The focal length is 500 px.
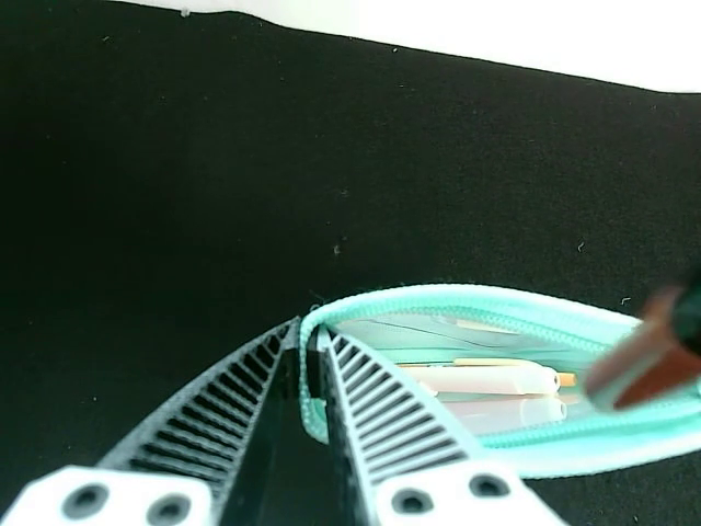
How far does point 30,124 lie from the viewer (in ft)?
0.851

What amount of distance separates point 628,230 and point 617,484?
0.138 metres

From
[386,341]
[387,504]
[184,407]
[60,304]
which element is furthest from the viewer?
[60,304]

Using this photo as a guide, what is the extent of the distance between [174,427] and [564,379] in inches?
5.29

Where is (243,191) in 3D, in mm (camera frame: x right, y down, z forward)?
(-51, -35, 266)

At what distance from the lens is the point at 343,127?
0.275 meters

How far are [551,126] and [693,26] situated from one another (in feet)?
0.380

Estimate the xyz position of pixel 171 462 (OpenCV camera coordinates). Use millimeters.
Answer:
(-29, 36, 86)

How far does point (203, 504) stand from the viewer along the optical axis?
0.234 feet

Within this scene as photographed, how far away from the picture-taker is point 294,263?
0.869 ft

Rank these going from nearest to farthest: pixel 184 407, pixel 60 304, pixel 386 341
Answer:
pixel 184 407, pixel 386 341, pixel 60 304

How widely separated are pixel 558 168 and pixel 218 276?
19.9 centimetres

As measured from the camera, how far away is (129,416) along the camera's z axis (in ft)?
0.817

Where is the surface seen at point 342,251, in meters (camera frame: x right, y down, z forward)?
(0.002, -0.002, 0.268)

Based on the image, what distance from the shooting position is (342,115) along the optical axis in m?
0.276

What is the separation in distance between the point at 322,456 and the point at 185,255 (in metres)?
0.123

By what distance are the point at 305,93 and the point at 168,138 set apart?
3.06 inches

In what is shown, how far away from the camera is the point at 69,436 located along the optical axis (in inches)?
9.65

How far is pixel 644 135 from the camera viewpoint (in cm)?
29.2

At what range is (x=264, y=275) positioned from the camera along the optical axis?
263 mm

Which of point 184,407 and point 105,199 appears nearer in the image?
point 184,407

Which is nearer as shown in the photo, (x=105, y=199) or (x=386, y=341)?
(x=386, y=341)

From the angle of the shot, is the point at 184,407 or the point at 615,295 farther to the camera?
the point at 615,295
